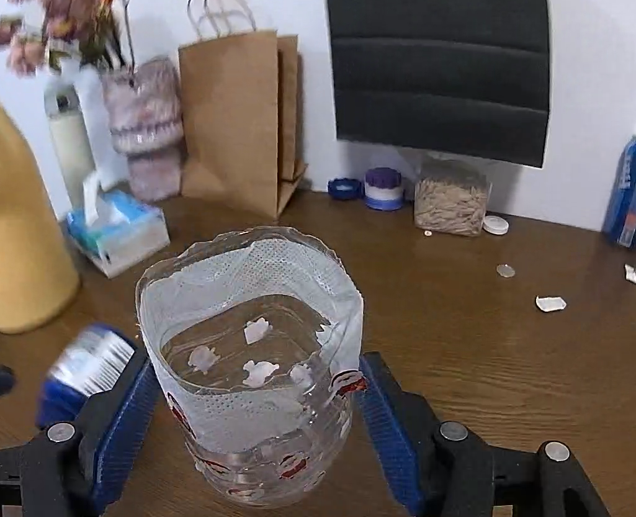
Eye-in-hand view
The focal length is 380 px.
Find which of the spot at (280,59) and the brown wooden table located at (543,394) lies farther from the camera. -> The spot at (280,59)
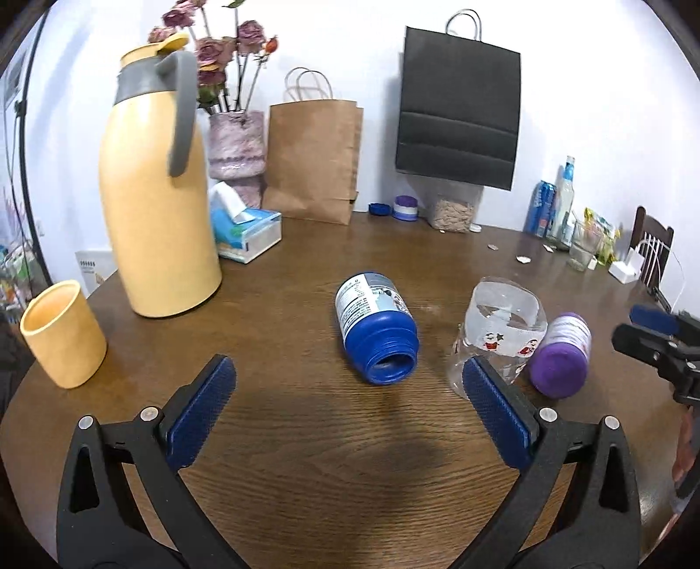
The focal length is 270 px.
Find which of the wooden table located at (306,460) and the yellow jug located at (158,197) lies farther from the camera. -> The yellow jug
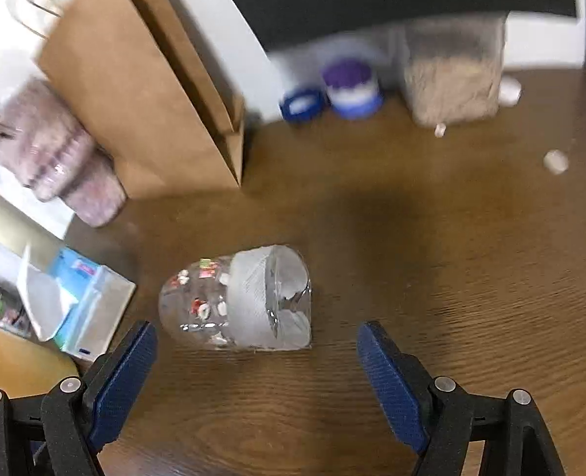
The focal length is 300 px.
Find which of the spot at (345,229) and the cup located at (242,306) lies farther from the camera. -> The spot at (345,229)
